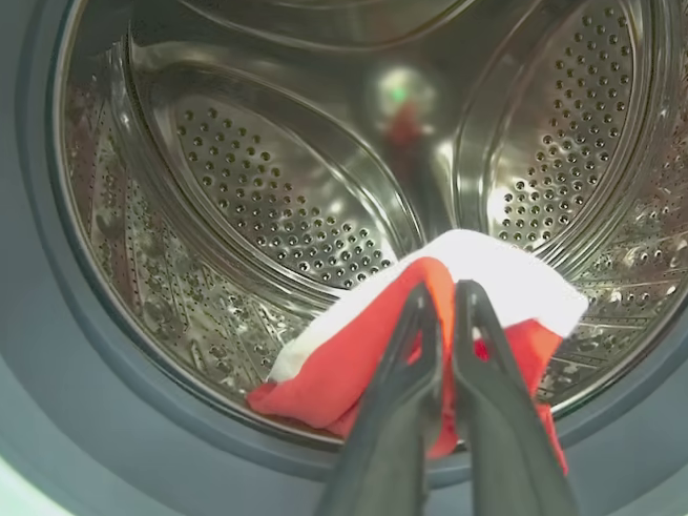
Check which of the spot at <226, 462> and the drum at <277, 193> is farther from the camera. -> The drum at <277, 193>
